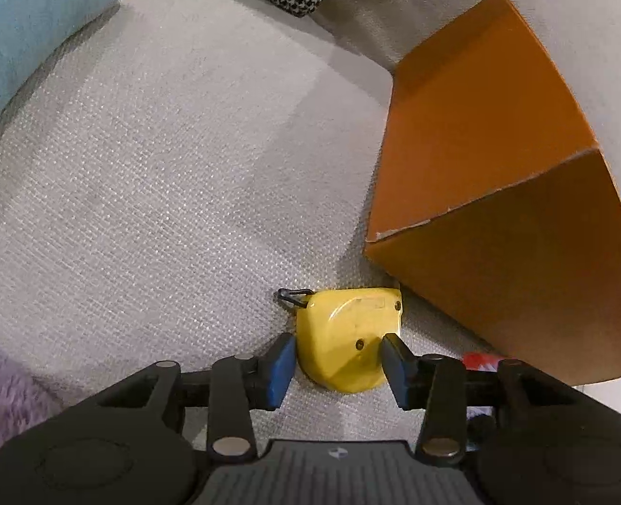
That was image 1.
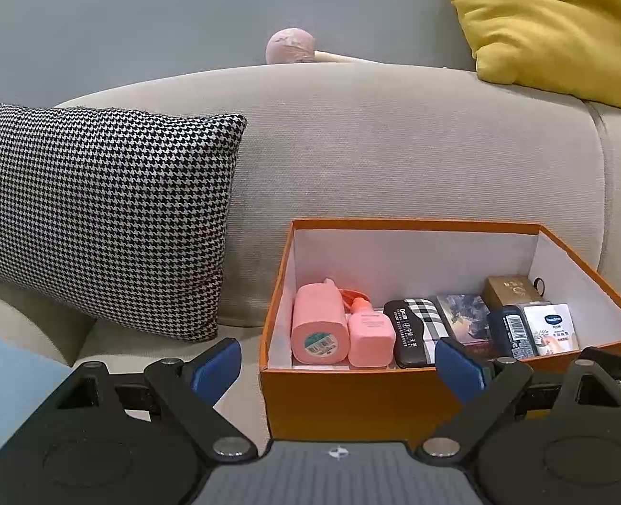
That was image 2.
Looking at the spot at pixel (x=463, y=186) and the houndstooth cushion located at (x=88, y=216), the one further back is the spot at pixel (x=463, y=186).
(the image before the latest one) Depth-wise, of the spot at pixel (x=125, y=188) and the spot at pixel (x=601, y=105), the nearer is the spot at pixel (x=125, y=188).
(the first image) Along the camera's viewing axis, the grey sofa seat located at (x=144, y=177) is 14.4 centimeters out.
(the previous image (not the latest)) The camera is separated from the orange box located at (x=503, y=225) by 13.0 centimeters.
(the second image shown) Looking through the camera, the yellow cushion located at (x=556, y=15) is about 32.6 centimeters away.
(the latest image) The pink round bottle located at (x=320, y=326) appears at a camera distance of 32.4 centimeters.
